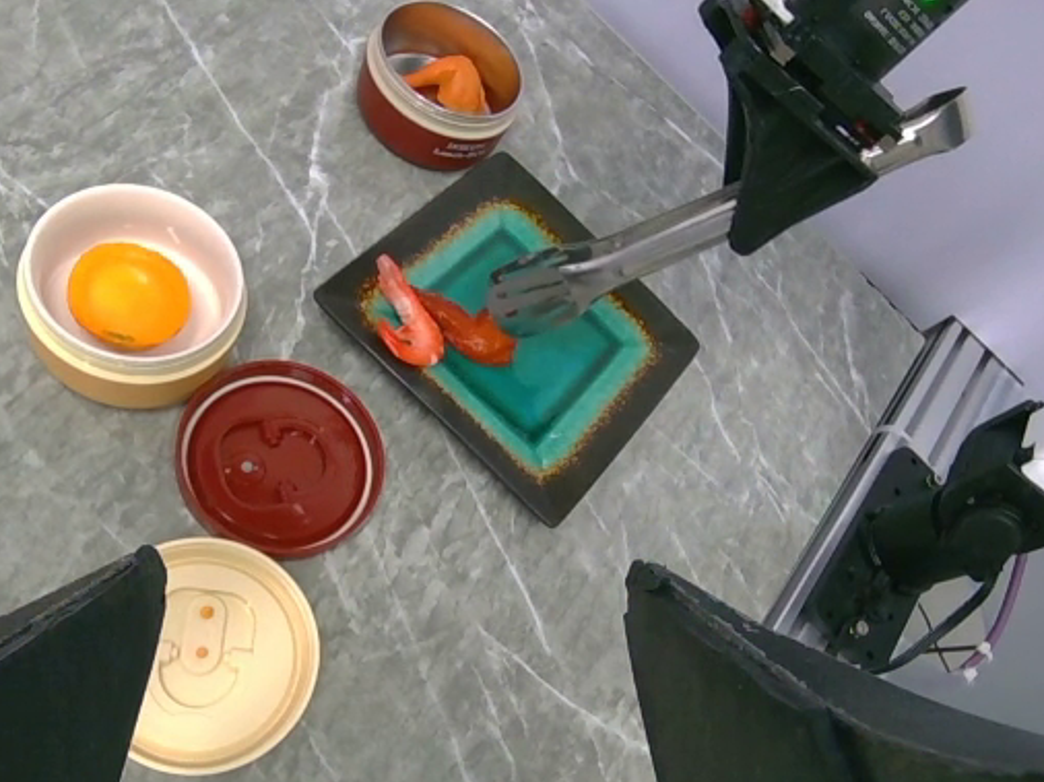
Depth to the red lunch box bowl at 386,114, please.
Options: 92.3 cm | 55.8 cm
55.8 cm
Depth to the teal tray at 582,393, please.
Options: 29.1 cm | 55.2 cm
55.2 cm
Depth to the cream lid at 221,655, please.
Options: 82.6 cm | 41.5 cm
41.5 cm
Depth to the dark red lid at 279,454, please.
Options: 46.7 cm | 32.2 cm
46.7 cm
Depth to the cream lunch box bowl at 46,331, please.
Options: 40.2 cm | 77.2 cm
40.2 cm
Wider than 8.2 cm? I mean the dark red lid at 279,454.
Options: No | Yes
Yes
